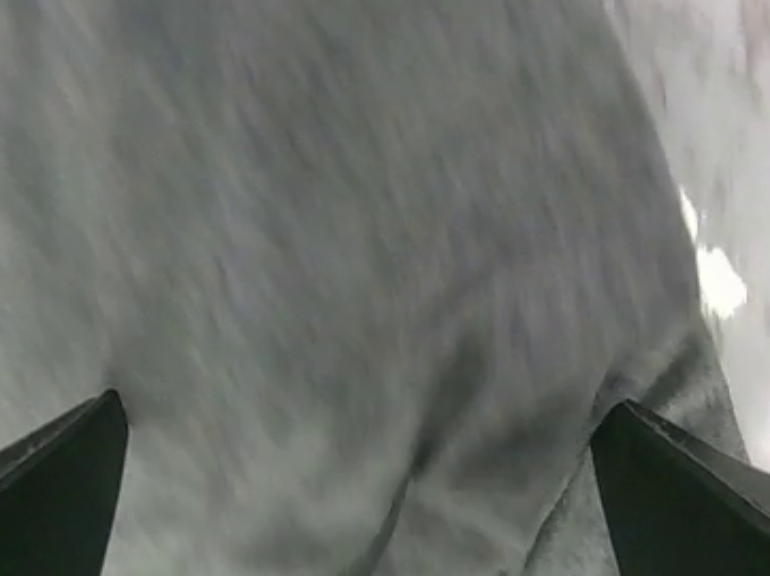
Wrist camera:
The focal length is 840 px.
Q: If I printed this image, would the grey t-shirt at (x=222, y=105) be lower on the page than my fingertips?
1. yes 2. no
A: 2. no
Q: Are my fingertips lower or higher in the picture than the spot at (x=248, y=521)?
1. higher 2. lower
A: 1. higher
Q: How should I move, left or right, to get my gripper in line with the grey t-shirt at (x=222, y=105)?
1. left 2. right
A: 1. left
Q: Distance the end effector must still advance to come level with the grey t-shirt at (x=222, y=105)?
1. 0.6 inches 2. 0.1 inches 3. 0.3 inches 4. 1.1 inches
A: 4. 1.1 inches
